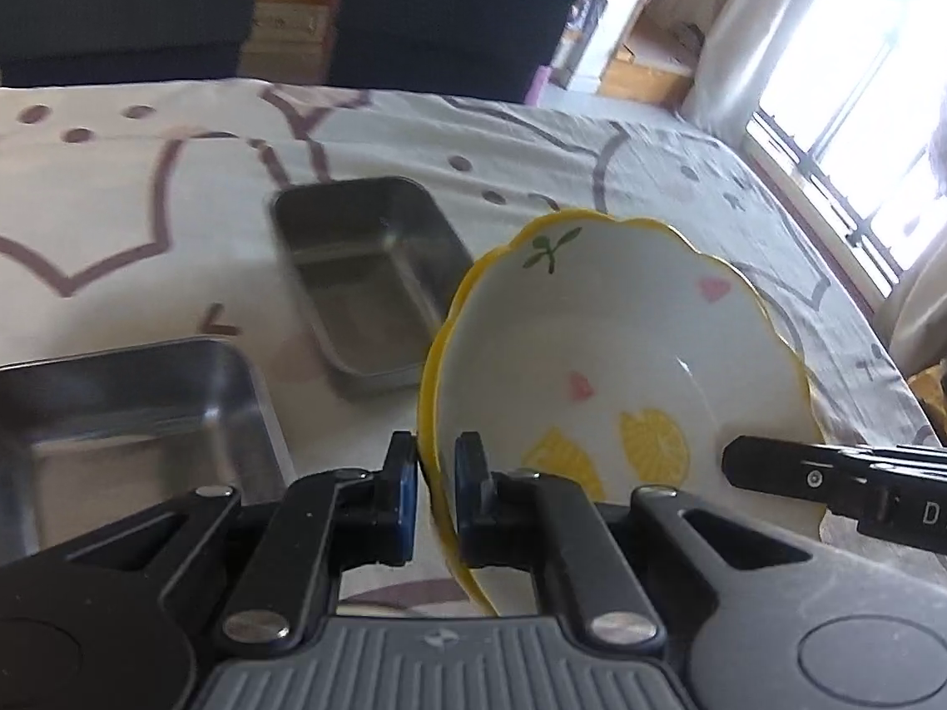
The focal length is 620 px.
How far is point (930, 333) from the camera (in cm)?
171.6
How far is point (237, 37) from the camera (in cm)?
81.5
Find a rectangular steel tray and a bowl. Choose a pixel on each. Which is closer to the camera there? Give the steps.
Rectangular steel tray: pixel (379, 263), depth ≈ 40.3 cm
Bowl: pixel (605, 353), depth ≈ 20.6 cm
Comparison: 20.6 < 40.3
Answer: bowl
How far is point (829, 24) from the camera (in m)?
2.275
